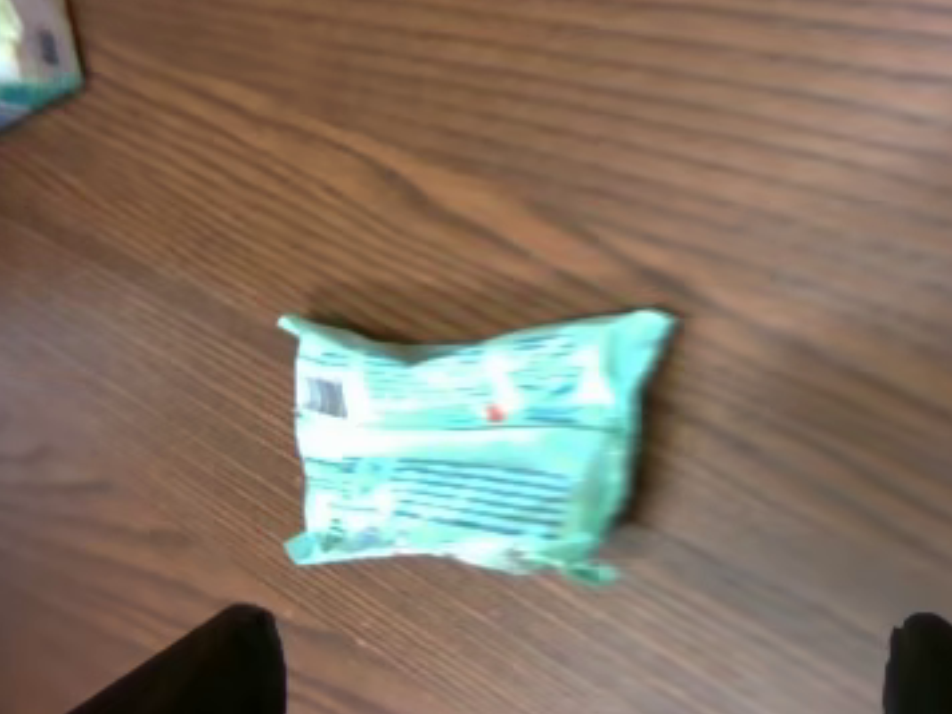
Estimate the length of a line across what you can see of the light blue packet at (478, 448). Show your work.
Physical size ≈ 6.0 cm
Endpoints: (477, 343), (481, 565)
Size in pixels = √((481 - 477)² + (565 - 343)²) = 222 px
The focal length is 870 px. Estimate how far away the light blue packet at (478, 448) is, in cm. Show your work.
Depth = focal length · physical size / size in pixels = 870 · 6.0 / 222 = 23.5 cm
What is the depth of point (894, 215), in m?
0.208
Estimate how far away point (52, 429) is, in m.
0.351
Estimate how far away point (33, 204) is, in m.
0.339
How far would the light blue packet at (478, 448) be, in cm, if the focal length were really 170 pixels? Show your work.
Depth = focal length · physical size / size in pixels = 170 · 6.0 / 222 = 4.6 cm
